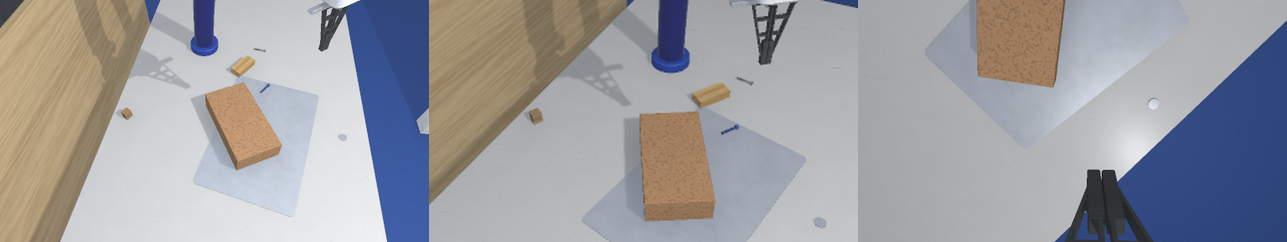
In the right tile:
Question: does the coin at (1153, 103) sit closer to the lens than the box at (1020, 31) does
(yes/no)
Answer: No

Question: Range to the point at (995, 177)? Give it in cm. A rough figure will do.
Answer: 50 cm

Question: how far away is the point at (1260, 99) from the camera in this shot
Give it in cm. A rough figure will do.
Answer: 115 cm

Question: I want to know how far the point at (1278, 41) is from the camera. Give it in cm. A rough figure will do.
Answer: 104 cm

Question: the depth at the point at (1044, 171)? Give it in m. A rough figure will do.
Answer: 0.49 m

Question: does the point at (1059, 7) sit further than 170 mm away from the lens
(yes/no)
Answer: Yes

